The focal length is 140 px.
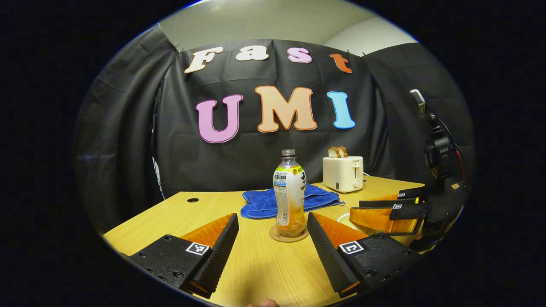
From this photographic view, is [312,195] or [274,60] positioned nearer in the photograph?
[312,195]

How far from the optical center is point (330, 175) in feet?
1.99

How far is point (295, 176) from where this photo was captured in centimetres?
22.6

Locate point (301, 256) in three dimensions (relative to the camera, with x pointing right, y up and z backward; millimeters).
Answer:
(52, -208, -181)

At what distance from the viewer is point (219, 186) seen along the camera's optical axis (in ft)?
2.29

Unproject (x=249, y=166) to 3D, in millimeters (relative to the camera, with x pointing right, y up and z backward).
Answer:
(-128, -62, -724)

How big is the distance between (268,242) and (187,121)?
0.75m

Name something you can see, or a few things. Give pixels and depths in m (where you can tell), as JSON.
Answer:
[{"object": "bench", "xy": [256, 272]}, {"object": "folded blue towel", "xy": [264, 204], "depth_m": 0.417}, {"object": "water bottle", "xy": [289, 194]}, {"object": "white toaster", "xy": [342, 173], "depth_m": 0.516}, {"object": "round coaster", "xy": [288, 239], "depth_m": 0.238}]

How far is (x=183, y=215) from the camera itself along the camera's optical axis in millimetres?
344

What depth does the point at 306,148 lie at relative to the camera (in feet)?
2.53

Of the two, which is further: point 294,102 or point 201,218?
point 294,102

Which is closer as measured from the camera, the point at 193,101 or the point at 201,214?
the point at 201,214

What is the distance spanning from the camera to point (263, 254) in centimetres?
19.4

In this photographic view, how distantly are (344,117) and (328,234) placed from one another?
3.047 feet

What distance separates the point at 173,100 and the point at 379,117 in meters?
1.54

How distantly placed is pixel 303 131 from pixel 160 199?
95.9 cm

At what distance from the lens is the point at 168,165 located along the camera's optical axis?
0.60m

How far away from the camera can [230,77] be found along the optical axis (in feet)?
2.31
